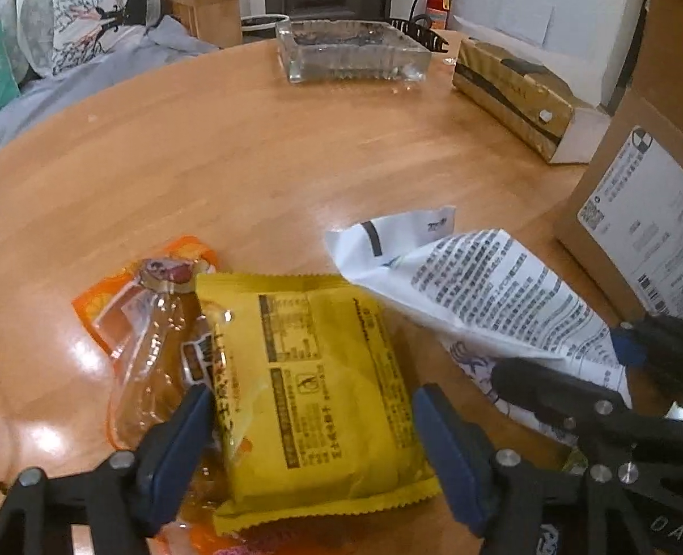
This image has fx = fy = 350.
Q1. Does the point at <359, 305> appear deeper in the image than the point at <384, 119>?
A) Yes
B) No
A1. B)

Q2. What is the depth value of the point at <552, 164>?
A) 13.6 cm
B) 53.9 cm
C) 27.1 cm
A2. C)

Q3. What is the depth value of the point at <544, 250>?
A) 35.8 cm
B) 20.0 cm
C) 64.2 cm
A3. B)

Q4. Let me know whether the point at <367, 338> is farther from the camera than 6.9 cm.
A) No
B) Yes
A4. B)

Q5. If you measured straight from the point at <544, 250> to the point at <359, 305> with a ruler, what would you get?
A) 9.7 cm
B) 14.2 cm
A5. B)

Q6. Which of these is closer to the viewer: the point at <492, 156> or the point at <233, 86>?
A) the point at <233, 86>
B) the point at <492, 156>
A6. B)

